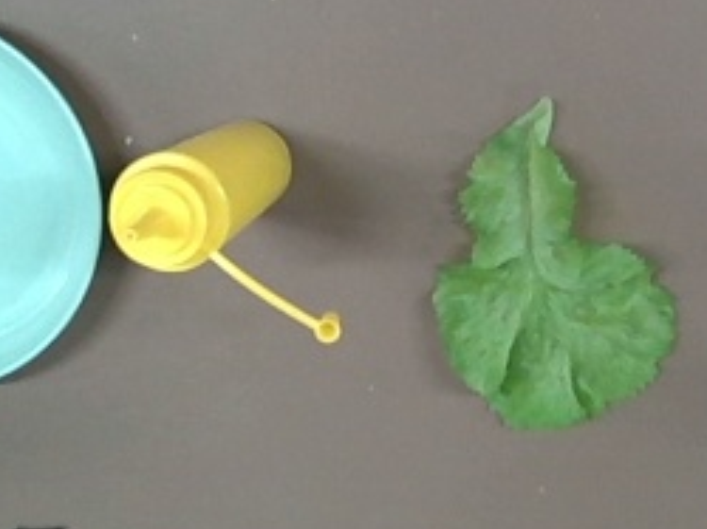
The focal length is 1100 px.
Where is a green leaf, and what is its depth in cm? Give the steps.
Pixel: (558, 321)
Edges: (466, 178), (609, 406)
Size in the image = √((609 − 466)² + (406 − 178)²) = 269 px
Physical size ≈ 14.1 cm
Distance = focal length × physical size / size in the image = 1100 × 14.1 / 269 = 57.7 cm
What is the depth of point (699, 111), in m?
0.552
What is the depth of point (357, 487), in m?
0.589
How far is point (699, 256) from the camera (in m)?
0.563
